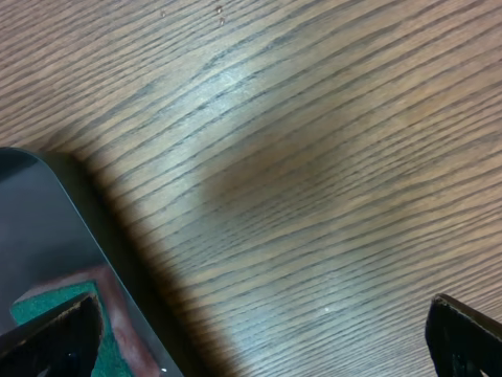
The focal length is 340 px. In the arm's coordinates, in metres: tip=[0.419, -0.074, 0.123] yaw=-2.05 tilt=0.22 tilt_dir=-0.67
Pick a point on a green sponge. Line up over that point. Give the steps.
Green sponge: pixel (27, 309)
Where the gripper would land: (255, 199)
Offset right in the image ≈ -0.139 m
Offset up in the image ≈ -0.063 m
Image right, in the arm's axes = (cos(yaw), sin(yaw)) = (cos(-2.05), sin(-2.05)) = (-0.461, -0.887)
Image up, in the arm's axes = (-sin(yaw), cos(yaw)) = (0.887, -0.461)
Move = offset right × image right + offset up × image up = -0.139 × (-0.461, -0.887) + (-0.063) × (0.887, -0.461) = (0.008, 0.152) m
Goal = tip + move = (0.419, -0.074) + (0.008, 0.152) = (0.427, 0.078) m
Length of the move = √(0.008² + 0.152²) = 0.152 m
Lined up already (within 0.02 m)? 0.152 ≥ 0.02, so no
